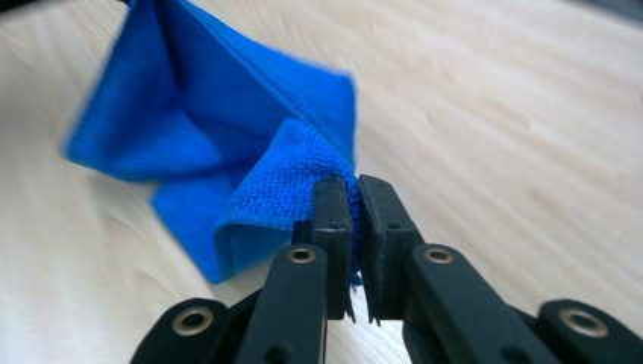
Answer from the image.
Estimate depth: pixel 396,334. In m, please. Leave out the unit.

0.173

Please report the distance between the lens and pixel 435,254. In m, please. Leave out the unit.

0.069

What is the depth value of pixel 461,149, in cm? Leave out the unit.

24.0

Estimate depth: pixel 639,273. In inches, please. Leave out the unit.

7.2

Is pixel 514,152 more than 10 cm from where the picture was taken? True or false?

True.

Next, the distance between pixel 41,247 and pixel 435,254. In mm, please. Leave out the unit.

254

